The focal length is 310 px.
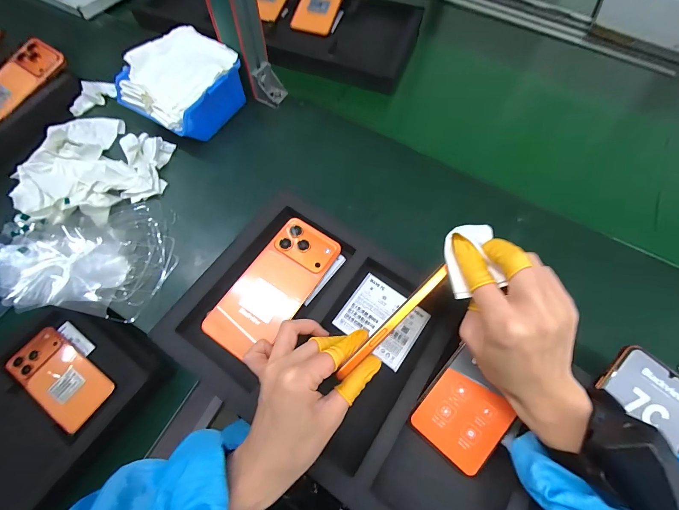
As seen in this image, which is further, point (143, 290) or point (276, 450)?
point (143, 290)

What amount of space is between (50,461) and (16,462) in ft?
0.165

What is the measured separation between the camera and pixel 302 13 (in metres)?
0.537

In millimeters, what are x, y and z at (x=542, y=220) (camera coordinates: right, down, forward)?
(258, -44, 387)

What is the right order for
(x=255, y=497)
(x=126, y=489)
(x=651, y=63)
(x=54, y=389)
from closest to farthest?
(x=255, y=497) → (x=126, y=489) → (x=54, y=389) → (x=651, y=63)

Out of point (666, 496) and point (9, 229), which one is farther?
point (9, 229)

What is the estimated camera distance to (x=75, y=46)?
460 millimetres

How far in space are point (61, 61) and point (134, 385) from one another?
47.5 centimetres

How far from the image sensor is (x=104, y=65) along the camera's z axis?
1.581 ft

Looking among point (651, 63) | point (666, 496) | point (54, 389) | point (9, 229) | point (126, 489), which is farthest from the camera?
point (651, 63)

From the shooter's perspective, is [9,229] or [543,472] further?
[9,229]

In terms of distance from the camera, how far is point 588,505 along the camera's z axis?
0.671ft

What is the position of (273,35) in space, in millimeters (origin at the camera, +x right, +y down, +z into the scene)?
(-113, -376, 523)

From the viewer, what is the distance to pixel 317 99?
1.566ft

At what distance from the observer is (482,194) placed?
1.474ft

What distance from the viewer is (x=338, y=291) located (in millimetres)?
330

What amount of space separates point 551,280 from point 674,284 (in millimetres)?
269

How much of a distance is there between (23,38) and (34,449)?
0.558 meters

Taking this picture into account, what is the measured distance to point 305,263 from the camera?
0.351m

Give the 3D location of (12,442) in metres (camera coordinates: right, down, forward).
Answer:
(-0.443, 0.254, 0.413)

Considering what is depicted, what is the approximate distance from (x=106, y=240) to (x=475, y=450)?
1.501 ft

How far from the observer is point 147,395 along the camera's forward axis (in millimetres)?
480

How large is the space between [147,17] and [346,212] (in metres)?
0.498
